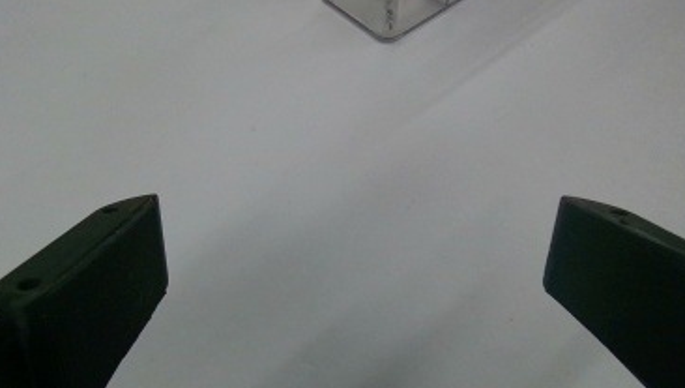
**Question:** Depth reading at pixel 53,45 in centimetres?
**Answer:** About 22.8cm.

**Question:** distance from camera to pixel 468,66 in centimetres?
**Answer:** About 20.3cm.

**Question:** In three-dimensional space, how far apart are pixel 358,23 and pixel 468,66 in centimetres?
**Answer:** About 6.5cm.

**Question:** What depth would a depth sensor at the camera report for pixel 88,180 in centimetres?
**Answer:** About 17.8cm.

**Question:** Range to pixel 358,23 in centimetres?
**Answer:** About 22.4cm.

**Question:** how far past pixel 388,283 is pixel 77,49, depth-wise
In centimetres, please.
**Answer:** About 7.7cm.

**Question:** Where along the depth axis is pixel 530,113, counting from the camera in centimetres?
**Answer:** About 18.5cm.

